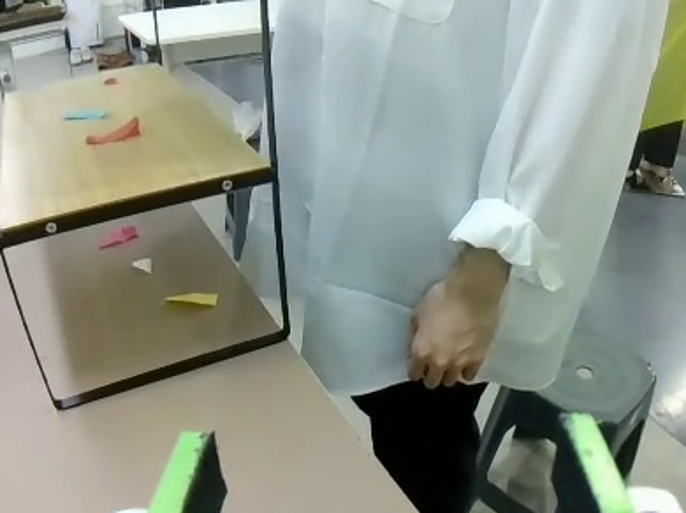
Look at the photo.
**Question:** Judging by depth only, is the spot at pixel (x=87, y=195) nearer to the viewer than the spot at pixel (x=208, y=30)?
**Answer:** Yes

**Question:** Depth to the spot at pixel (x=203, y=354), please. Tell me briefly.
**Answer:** 52.1 centimetres or so.

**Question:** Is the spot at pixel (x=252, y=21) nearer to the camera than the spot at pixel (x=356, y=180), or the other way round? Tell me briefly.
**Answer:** The spot at pixel (x=356, y=180) is nearer.

